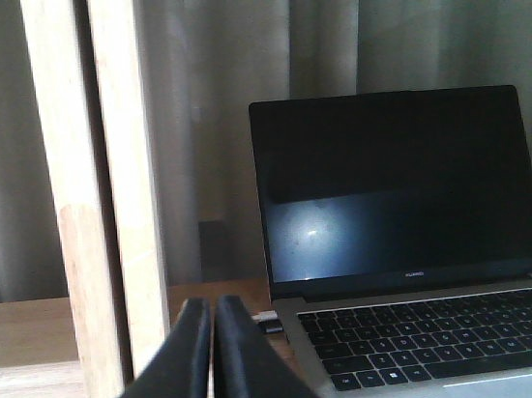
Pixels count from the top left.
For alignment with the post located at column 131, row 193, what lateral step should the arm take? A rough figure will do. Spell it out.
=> left: four centimetres
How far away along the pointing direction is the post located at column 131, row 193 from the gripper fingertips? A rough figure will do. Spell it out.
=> ten centimetres
